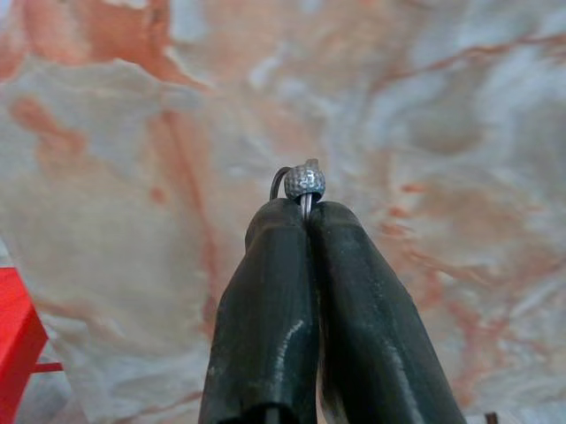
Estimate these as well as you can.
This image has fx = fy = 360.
Need the farther of the small metal hook at pixel (x=302, y=183) and the spot at pixel (x=225, y=132) from the camera. the spot at pixel (x=225, y=132)
Need the farther of the spot at pixel (x=506, y=139) and the spot at pixel (x=325, y=32) from the camera. the spot at pixel (x=506, y=139)
Need the farther of the spot at pixel (x=149, y=409) and the spot at pixel (x=451, y=200) from the camera. the spot at pixel (x=149, y=409)
Need the farther of the spot at pixel (x=477, y=107) and the spot at pixel (x=479, y=176) from the camera. the spot at pixel (x=479, y=176)
What's the as-the-crow-flies distance from the small metal hook at pixel (x=302, y=183) to the spot at pixel (x=325, y=32)? 14.2 cm
From the spot at pixel (x=451, y=200), how far is the spot at pixel (x=149, y=409)? 36.9 cm
Straight-line distance, the spot at pixel (x=506, y=139) to the spot at pixel (x=477, y=107)? 4.3 cm
